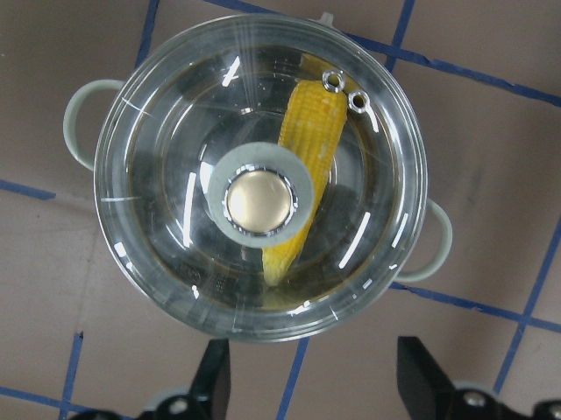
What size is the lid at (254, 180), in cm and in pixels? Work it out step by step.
True size ~ 24.2 cm
Opposite edges: (111, 252), (410, 103)
Size in pixels = sqrt((410 - 111)**2 + (252 - 103)**2) = 334 px
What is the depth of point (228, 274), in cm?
36.4
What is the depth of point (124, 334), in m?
0.456
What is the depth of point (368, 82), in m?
0.297
